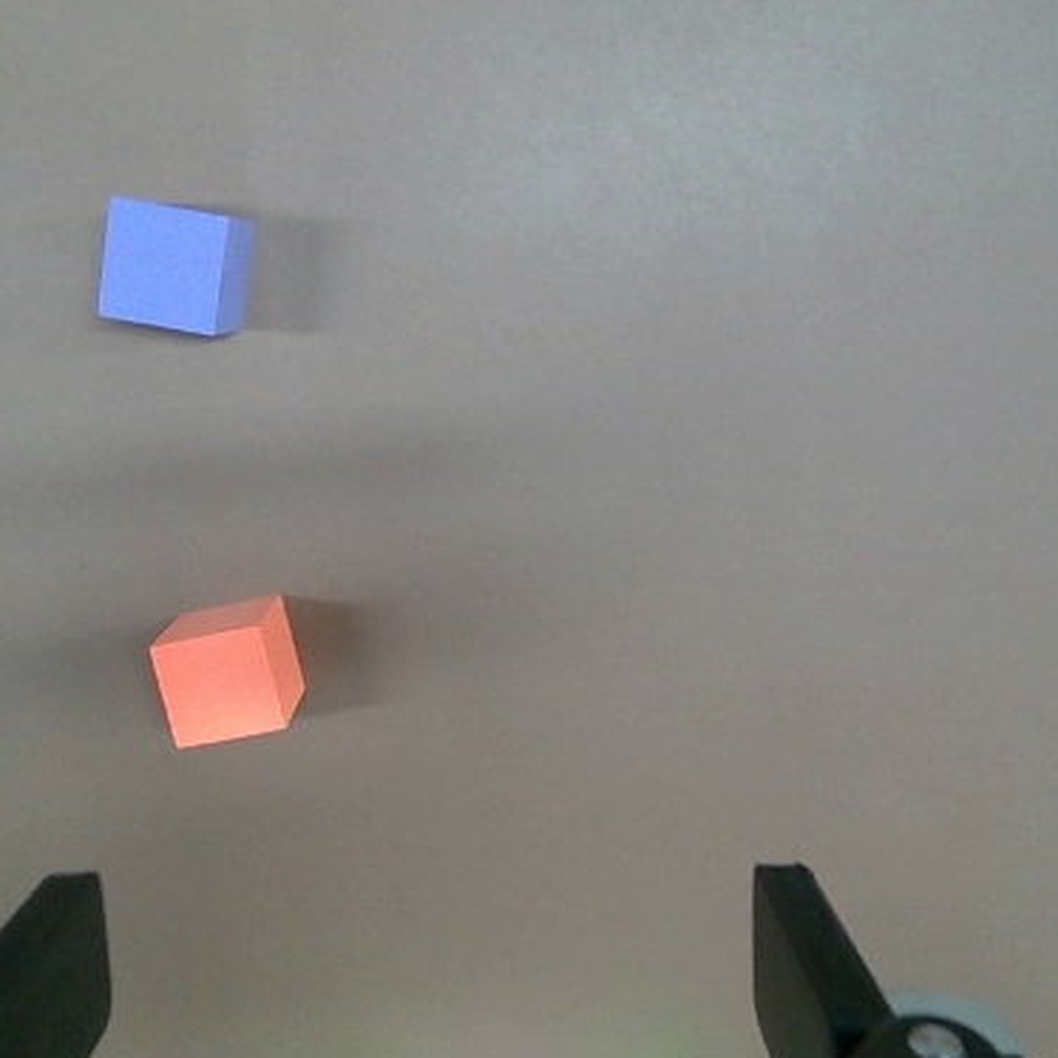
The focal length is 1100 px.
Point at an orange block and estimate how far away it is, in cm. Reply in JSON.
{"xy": [228, 670], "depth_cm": 59.6}
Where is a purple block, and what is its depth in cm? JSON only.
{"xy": [174, 268], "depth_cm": 55.4}
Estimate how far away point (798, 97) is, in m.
0.60
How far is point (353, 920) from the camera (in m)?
0.70
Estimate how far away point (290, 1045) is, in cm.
72.4
